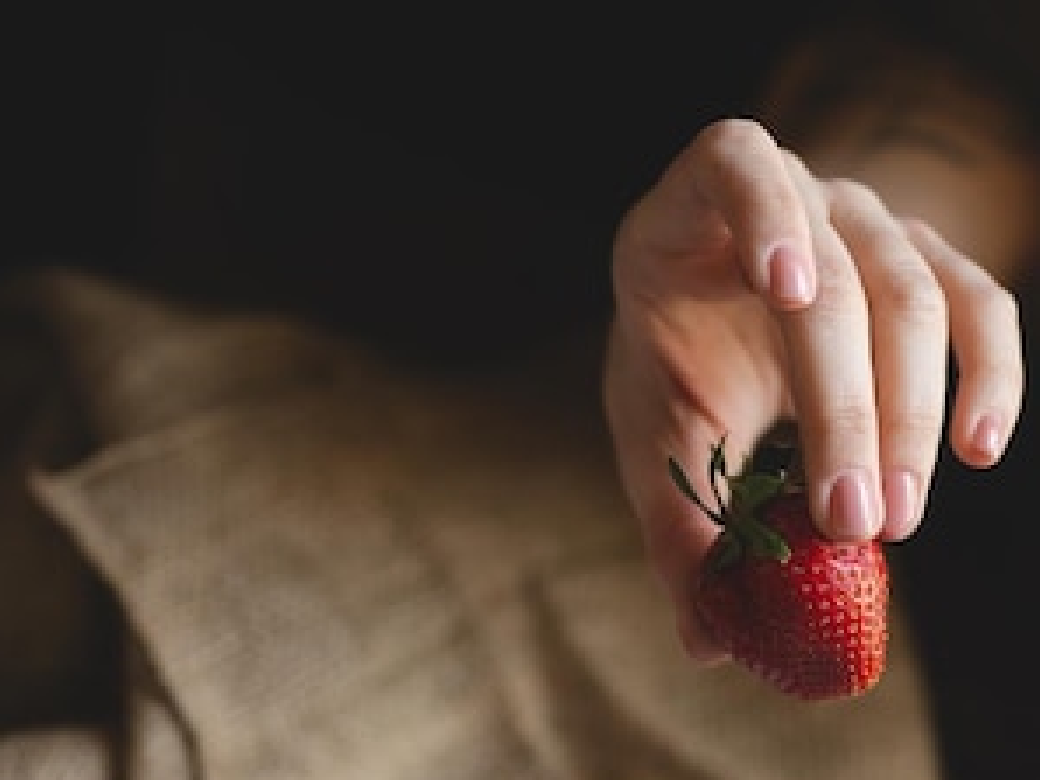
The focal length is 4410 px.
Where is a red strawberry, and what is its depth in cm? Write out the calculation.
Pixel: (789, 585)
Opposite edges: (712, 449), (859, 690)
Size in the image = √((859 - 712)² + (690 - 449)²) = 282 px
Real size ≈ 5.5 cm
Depth = focal length · real size / size in the image = 4410 · 5.5 / 282 = 86.0 cm
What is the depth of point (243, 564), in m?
1.083
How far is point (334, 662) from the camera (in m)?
1.079
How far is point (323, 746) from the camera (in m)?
1.066
